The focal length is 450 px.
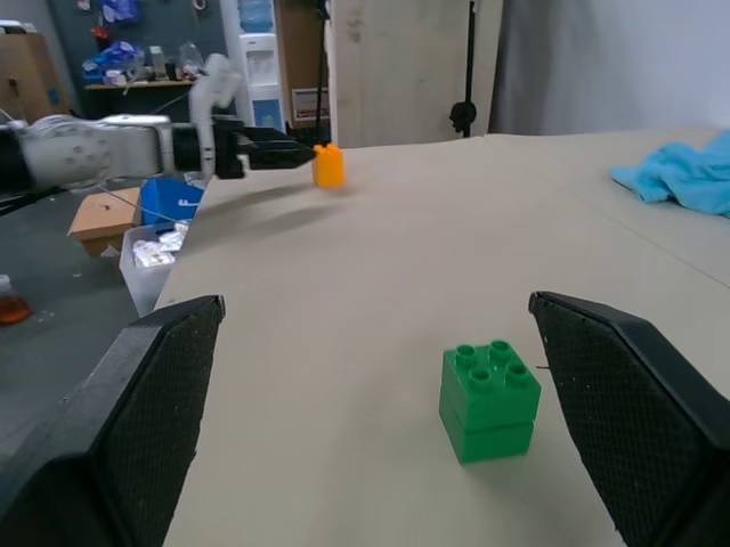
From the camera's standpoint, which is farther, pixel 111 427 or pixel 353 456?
pixel 353 456

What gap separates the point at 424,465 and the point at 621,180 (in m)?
0.44

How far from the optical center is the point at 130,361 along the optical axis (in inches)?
2.64

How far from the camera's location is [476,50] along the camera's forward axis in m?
1.17

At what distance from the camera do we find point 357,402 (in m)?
0.23

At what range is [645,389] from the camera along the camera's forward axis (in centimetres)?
6.6

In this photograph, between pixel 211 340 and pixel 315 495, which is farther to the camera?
pixel 315 495

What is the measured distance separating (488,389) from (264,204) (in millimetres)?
349

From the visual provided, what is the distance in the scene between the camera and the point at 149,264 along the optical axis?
1.15 meters

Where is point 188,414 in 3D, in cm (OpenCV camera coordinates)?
(-3.0, 2.5, 7.9)

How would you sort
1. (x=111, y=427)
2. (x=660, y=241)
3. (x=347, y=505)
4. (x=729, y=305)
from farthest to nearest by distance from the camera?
(x=660, y=241) > (x=729, y=305) > (x=347, y=505) > (x=111, y=427)

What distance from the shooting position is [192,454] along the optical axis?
0.262ft

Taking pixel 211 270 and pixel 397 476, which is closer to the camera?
pixel 397 476

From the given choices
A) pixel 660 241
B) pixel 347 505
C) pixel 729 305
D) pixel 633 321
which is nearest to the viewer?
pixel 633 321

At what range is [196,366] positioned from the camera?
0.08m

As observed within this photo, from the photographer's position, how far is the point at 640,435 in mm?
67

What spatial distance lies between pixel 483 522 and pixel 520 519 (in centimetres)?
1.5

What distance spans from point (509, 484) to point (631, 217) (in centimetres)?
34.0

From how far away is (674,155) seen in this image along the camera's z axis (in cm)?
44.0

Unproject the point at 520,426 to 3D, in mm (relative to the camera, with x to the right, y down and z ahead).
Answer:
(68, 66, 189)

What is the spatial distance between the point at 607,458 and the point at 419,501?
122mm

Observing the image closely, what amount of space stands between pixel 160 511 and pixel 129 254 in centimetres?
127.2

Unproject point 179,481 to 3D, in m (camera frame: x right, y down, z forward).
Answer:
(-0.030, 0.035, 0.074)
